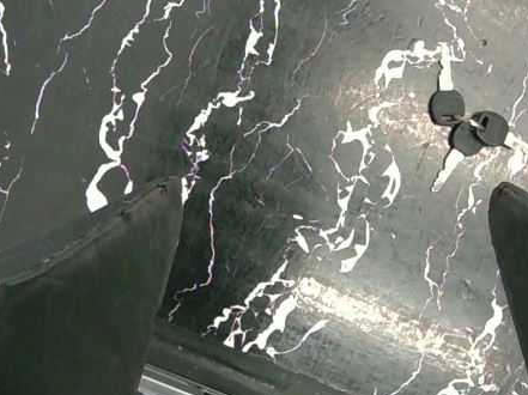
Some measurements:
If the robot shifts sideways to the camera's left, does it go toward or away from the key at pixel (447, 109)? Away from.
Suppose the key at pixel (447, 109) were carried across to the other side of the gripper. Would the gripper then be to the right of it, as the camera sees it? Yes.
